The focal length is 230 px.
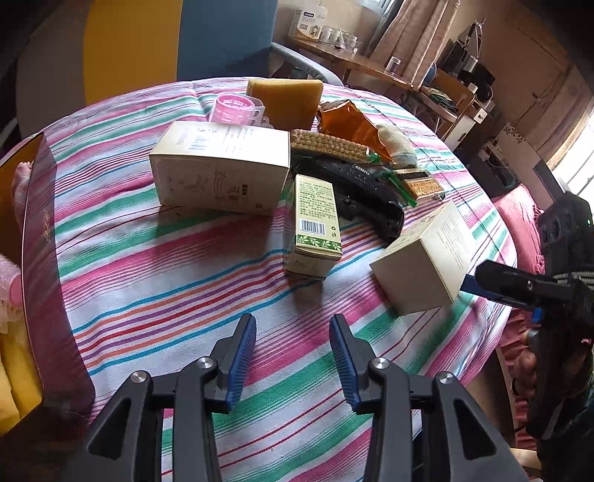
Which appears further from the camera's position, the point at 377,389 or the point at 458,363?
the point at 458,363

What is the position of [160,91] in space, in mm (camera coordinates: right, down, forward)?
(-210, -269, 245)

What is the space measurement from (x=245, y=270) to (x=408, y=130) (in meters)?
0.459

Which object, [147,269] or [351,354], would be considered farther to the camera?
[147,269]

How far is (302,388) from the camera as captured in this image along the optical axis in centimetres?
11.9

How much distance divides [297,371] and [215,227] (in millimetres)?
113

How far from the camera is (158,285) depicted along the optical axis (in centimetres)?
12.7

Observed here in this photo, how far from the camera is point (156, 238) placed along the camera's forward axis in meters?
0.143

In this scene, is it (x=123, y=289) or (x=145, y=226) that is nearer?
(x=123, y=289)

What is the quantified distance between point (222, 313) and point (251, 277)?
31 millimetres

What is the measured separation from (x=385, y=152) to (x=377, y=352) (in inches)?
8.59

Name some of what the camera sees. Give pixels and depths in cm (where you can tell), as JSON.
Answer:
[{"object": "glossy maroon box", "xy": [41, 241]}, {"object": "woven cotton cloth", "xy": [156, 297], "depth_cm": 12.3}]

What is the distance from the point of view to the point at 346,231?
0.188 m

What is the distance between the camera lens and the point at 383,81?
2.983 ft

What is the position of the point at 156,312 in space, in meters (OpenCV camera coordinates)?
(-0.083, 0.032, 0.119)

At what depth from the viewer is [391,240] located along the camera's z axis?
19.0 cm

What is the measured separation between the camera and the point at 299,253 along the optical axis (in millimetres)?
134

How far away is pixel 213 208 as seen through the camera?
164mm
